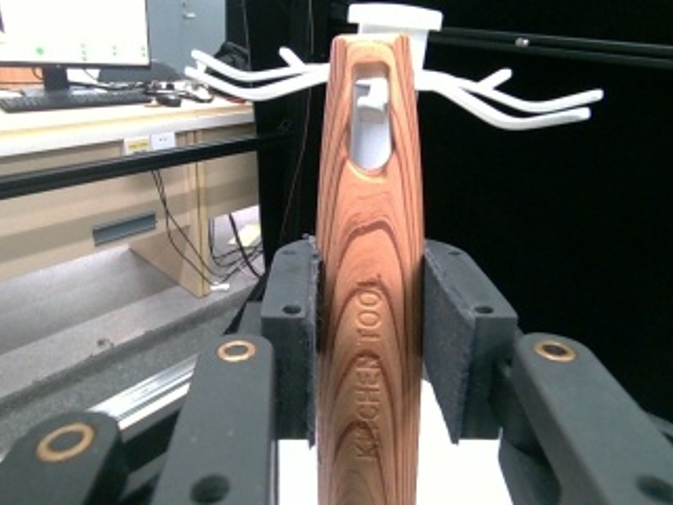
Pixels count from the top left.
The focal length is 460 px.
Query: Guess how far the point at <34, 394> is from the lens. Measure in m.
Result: 1.33 m.
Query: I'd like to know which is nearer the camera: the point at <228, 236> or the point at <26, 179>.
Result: The point at <26, 179>.
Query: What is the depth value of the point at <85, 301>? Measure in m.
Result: 1.76 m.
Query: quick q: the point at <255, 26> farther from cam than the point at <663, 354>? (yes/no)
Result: Yes.
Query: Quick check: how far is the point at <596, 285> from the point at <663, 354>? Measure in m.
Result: 0.20 m.
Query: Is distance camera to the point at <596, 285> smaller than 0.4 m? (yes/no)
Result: No.
